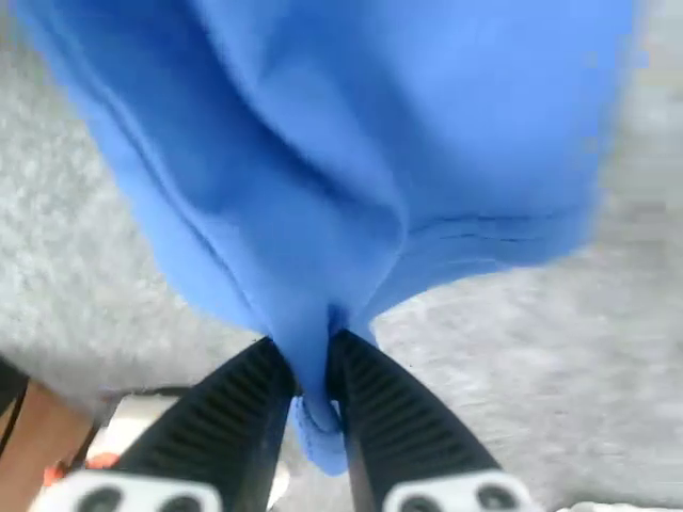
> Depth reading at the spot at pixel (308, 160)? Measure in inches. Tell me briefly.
5.5 inches or so.
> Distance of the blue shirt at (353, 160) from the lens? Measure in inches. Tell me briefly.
Estimated at 5.5 inches.
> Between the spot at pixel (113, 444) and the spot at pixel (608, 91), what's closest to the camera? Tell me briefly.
Should be the spot at pixel (608, 91).
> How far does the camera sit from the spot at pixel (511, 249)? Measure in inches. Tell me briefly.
The camera is 6.4 inches from the spot at pixel (511, 249).
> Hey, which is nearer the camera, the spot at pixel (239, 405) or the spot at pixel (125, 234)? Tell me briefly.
Closer: the spot at pixel (239, 405)
